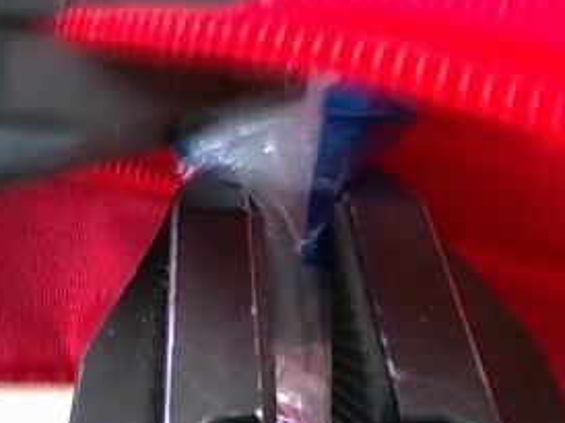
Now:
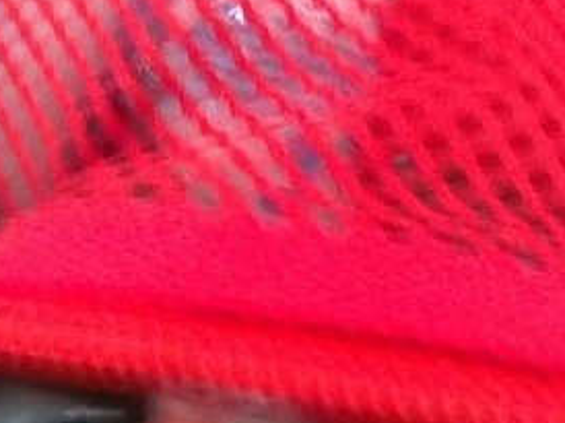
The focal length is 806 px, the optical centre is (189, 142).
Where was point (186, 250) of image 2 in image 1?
moved
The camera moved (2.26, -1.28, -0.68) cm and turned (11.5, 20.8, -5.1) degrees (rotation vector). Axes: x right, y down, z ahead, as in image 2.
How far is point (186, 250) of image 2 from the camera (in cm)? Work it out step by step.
Match in image 1: it moved, so can't triangulate
Depth ≈ 6.1 cm
